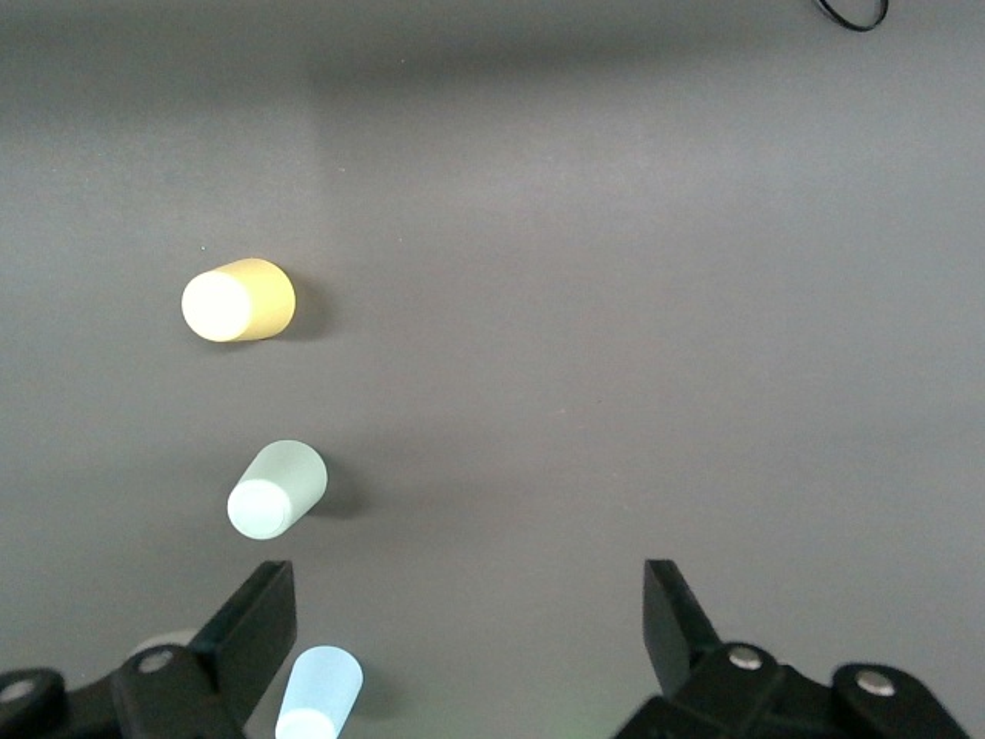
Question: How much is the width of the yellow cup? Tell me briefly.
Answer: The true width of the yellow cup is 4.0 inches.

